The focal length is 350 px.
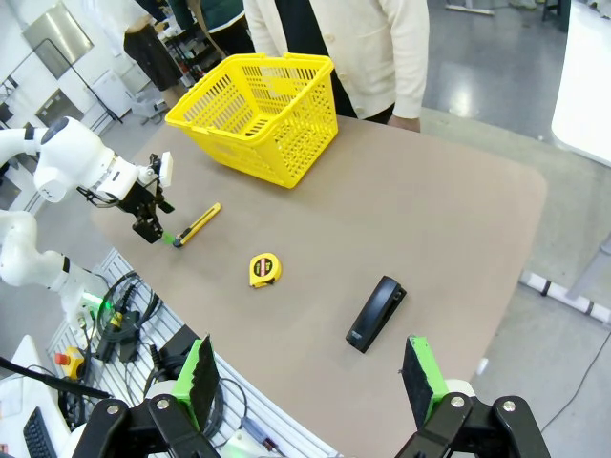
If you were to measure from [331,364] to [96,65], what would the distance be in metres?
4.494

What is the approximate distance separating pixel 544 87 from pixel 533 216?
2018 mm

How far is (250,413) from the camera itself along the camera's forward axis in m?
0.656

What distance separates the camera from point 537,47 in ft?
6.572

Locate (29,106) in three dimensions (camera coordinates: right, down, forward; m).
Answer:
(-3.278, -1.558, 2.947)

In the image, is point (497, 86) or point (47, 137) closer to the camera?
point (47, 137)

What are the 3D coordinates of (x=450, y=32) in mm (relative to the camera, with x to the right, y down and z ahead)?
(1230, -1744, 2412)

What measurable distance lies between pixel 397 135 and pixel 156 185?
0.520 meters

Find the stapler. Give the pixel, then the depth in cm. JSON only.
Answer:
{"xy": [375, 313], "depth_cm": 48.8}

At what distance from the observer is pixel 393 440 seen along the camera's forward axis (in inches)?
16.53

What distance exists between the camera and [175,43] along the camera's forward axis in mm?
2715

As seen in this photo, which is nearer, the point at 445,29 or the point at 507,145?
the point at 507,145

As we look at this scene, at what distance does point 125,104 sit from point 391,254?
4.429m

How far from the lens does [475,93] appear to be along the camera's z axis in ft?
6.434

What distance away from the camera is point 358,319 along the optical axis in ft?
1.631

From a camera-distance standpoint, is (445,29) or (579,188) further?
(445,29)

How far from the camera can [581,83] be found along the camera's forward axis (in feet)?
2.047

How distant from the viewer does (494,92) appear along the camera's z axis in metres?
1.916
